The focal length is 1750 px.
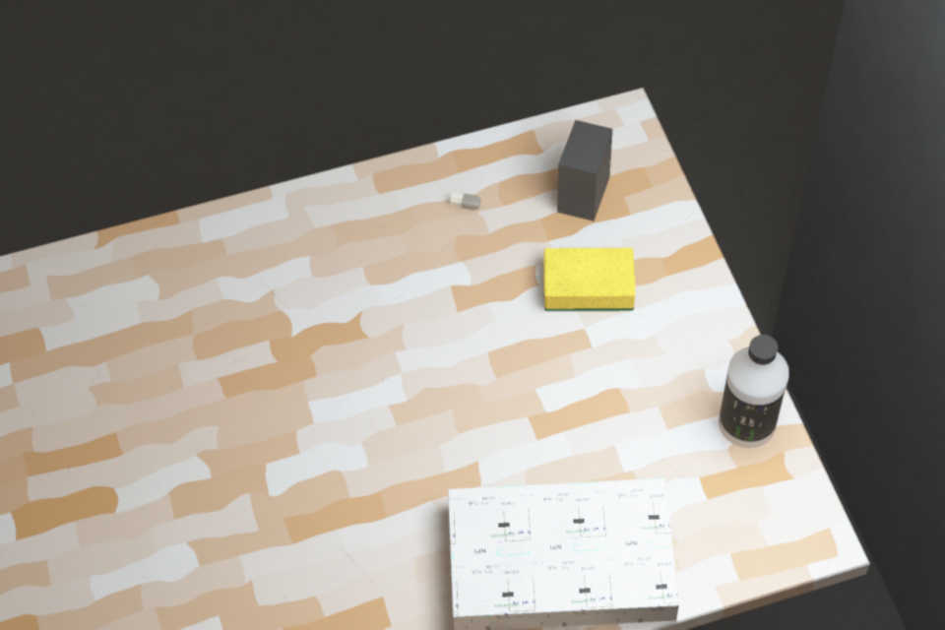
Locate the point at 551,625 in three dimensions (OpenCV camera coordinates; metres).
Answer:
(0.084, 0.331, 1.859)

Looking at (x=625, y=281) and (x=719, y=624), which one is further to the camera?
(x=719, y=624)

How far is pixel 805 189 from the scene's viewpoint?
259.4 cm

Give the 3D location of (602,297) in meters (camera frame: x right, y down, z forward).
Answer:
(0.153, -0.020, 2.051)

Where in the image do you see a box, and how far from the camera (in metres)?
[584,170], 2.069 metres

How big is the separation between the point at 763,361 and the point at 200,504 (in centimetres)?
64.3

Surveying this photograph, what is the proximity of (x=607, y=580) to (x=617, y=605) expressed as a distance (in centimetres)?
3.1

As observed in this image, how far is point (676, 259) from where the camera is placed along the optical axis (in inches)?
83.25

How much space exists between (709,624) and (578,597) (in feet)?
3.019

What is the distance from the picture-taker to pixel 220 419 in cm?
201.2

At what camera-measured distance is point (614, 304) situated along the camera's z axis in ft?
6.770

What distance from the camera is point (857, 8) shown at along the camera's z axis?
222.6 cm

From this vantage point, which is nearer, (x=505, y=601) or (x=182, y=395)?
(x=505, y=601)

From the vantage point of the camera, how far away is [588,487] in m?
1.904

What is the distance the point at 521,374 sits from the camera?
6.671 feet

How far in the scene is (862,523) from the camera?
2.752 meters

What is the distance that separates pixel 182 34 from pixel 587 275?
157.9cm
